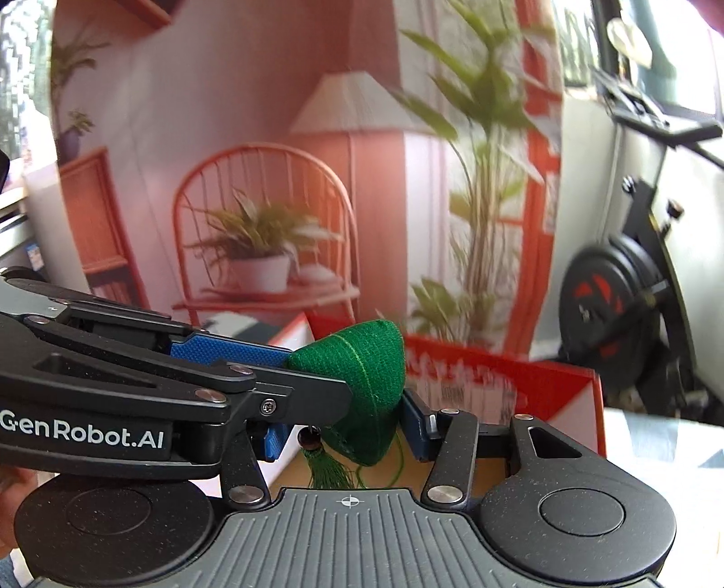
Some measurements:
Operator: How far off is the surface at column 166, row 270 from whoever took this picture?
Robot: 29.0 in
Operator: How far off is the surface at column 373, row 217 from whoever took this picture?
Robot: 27.2 in
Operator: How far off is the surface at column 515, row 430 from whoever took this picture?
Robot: 3.3 in
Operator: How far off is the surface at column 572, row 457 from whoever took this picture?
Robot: 2.6 in
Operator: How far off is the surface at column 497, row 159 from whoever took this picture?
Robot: 24.2 in
